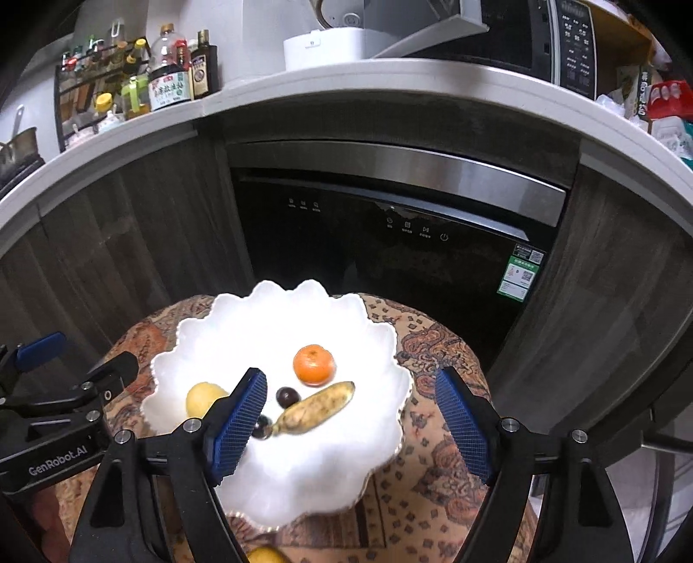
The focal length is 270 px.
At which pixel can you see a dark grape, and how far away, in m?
(287, 396), 0.264 m

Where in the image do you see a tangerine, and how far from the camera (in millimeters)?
[314,365], 283 millimeters

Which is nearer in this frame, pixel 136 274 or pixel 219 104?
pixel 219 104

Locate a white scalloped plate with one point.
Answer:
[282, 312]

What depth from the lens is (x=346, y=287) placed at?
0.525m

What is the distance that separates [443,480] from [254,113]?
59.1 centimetres

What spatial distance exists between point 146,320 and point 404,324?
1.480 ft

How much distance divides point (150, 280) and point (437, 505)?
0.611 meters

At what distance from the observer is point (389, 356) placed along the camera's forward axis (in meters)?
0.270

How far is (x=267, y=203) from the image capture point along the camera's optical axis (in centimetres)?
48.7

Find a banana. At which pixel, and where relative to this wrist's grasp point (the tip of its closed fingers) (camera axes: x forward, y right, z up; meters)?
(316, 408), offset (0.122, -0.034, -0.075)

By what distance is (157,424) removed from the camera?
0.657 ft

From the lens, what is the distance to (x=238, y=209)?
542 millimetres

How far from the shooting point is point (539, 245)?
10.98 inches

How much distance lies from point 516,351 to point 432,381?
21.0 cm

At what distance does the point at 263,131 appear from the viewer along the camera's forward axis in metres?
0.386

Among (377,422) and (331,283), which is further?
(331,283)

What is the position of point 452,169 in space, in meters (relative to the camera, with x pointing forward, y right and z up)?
(0.285, 0.126, 0.158)

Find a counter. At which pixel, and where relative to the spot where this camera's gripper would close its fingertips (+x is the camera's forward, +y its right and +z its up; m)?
(390, 74), offset (0.091, 0.044, 0.288)

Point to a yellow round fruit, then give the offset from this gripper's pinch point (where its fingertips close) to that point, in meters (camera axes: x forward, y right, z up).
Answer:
(204, 399), offset (0.099, -0.149, -0.066)

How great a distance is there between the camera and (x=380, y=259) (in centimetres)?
43.7

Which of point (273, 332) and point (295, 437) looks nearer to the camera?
point (295, 437)

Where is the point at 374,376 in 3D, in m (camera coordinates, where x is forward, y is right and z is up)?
(0.277, 0.026, -0.084)
